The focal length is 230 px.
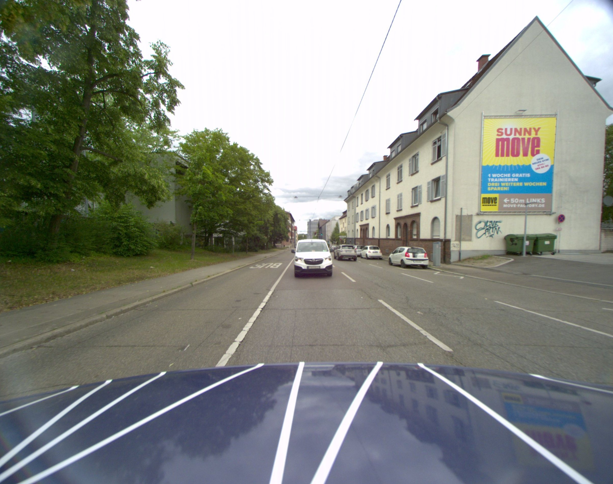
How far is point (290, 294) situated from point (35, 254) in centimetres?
950

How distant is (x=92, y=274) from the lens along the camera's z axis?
8828mm

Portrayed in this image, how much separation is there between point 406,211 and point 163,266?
22106mm

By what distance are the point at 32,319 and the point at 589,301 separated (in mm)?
14753

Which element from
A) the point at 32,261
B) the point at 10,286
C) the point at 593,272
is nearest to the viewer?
the point at 10,286

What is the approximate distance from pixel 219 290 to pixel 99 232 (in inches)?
297

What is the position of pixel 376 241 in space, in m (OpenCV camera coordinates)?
(10.15, -0.02, 34.00)

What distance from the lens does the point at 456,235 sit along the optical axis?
54.3 ft

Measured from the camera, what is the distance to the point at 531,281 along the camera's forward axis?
34.3 ft

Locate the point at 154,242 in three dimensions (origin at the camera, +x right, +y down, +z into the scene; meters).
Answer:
(-9.34, 0.02, 14.00)

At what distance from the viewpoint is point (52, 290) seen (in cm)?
663

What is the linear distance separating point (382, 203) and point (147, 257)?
27297 mm

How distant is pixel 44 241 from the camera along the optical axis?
8342 millimetres

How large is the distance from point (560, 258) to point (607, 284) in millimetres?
8047

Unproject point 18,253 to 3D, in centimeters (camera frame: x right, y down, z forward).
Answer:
(-1034, 43, 807)

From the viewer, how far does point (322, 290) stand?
842cm

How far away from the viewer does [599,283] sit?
9.27 metres

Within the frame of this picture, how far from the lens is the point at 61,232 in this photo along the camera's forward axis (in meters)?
9.42

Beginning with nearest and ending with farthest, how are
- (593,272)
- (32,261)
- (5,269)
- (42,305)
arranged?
(42,305)
(5,269)
(32,261)
(593,272)

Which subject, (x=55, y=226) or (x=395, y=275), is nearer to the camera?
(x=55, y=226)

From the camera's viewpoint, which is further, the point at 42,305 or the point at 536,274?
the point at 536,274

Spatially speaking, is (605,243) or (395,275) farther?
(605,243)

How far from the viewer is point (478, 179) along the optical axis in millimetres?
16470
